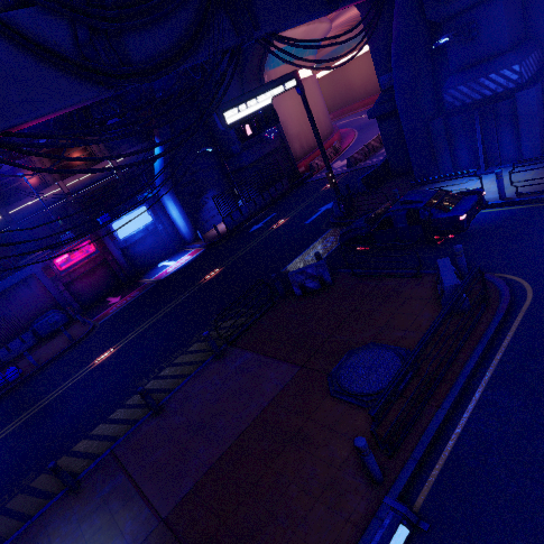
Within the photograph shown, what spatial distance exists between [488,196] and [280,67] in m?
26.0

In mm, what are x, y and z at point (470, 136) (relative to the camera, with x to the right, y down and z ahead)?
(8590, -5773, 16506)

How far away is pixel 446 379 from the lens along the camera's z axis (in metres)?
7.55

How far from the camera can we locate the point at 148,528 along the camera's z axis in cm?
720

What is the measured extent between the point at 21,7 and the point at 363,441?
12.0m

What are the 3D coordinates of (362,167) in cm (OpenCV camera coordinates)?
(680, -768, 2818)

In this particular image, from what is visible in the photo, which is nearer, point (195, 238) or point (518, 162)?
point (518, 162)

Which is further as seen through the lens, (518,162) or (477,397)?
(518,162)

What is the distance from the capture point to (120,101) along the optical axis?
24337 millimetres

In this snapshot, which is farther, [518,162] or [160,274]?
[160,274]

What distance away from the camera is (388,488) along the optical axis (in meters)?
5.98

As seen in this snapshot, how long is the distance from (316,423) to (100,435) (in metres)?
7.95

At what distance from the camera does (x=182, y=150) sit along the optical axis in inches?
1209

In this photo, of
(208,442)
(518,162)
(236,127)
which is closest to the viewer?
(208,442)

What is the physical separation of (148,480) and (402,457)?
20.2 feet

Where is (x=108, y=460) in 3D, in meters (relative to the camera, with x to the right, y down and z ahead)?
(-4.77, 5.51, 9.82)

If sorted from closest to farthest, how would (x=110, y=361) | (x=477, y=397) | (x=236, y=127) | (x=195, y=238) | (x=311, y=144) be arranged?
1. (x=477, y=397)
2. (x=236, y=127)
3. (x=110, y=361)
4. (x=195, y=238)
5. (x=311, y=144)

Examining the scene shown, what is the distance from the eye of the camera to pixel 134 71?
944 cm

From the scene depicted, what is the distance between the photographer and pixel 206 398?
1047 cm

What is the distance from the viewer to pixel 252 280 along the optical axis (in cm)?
1781

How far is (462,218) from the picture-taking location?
37.7 feet

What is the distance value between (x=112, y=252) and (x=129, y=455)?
71.6 feet

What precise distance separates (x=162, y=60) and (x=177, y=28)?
1685 mm
